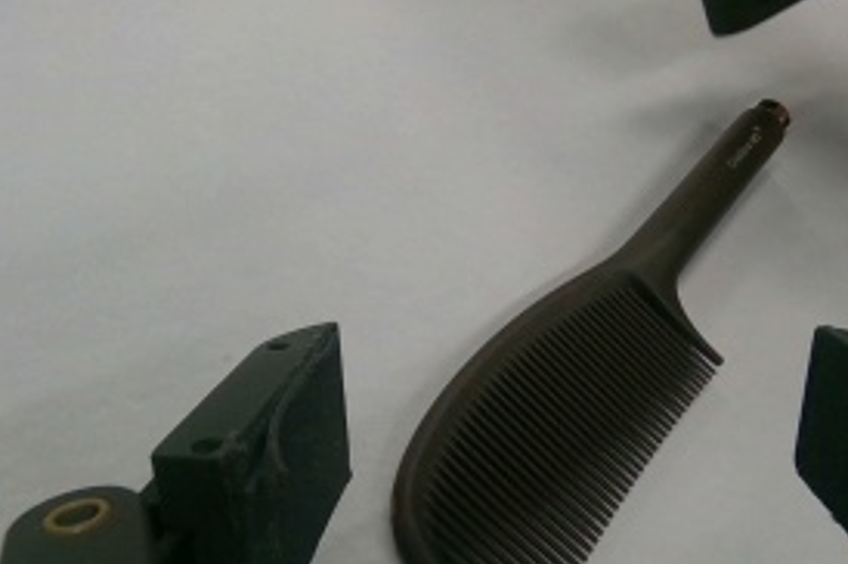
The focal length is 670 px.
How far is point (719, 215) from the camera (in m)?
0.224
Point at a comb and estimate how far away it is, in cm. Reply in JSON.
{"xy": [552, 438], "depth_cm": 16.6}
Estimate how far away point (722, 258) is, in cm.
23.0
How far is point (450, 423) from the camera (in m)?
0.157
